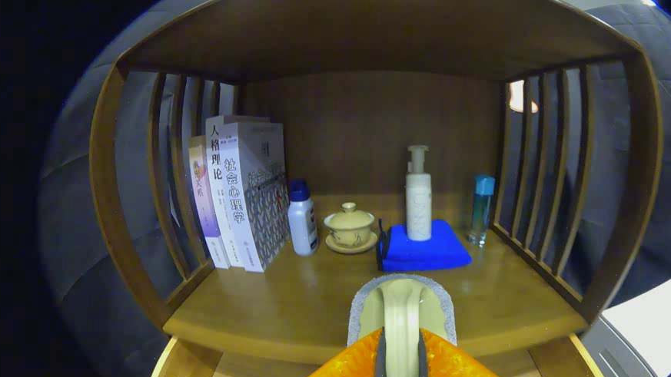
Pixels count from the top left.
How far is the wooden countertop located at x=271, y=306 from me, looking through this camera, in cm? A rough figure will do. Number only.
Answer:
27
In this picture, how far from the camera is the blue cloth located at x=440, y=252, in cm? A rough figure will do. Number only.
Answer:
33
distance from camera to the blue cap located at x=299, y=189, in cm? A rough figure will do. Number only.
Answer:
38
